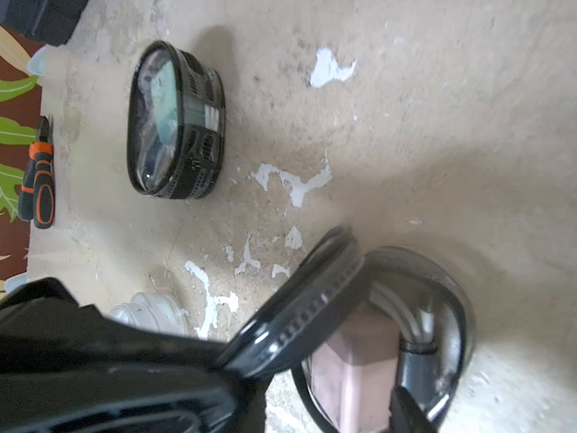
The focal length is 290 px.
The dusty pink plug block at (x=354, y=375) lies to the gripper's right.
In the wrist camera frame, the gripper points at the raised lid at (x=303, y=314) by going up.
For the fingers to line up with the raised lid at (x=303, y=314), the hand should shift 0.6 cm to the left.
